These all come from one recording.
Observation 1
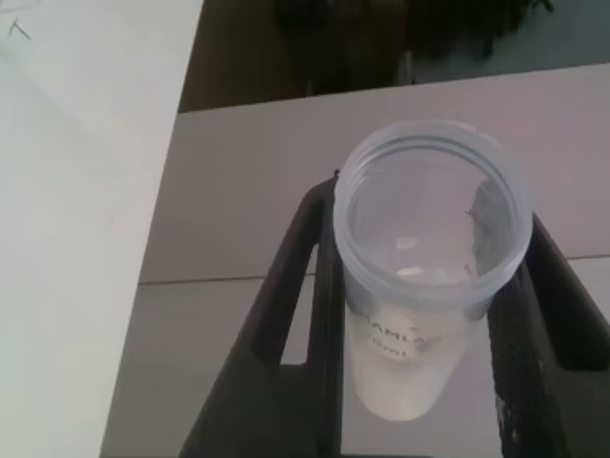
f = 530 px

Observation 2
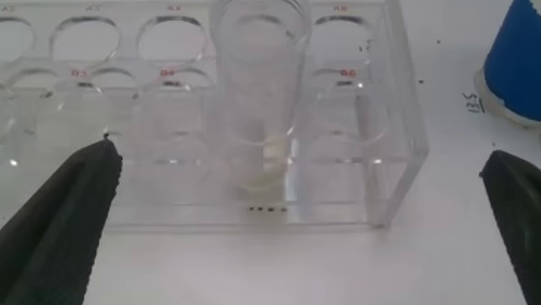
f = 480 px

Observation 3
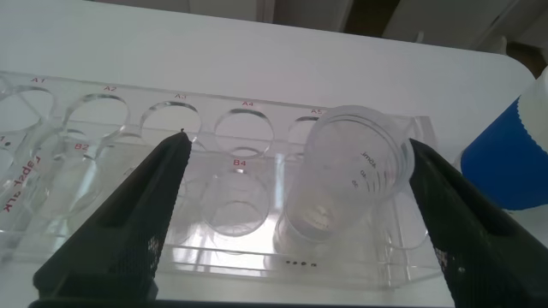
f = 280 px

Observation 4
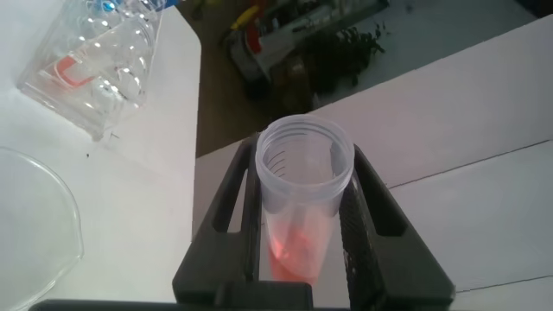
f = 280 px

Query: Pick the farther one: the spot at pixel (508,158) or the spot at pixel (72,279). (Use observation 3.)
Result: the spot at pixel (508,158)
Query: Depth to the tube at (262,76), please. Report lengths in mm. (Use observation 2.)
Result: ~153 mm
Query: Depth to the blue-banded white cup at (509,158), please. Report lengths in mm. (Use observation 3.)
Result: ~174 mm
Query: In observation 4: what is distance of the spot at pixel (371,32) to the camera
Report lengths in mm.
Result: ~4104 mm
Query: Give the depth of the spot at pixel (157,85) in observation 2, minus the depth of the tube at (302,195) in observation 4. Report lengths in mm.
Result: 100 mm
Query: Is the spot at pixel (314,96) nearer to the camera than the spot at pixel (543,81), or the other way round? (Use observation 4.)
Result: the spot at pixel (543,81)
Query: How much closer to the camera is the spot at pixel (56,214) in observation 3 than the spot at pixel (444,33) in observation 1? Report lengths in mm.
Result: 3488 mm
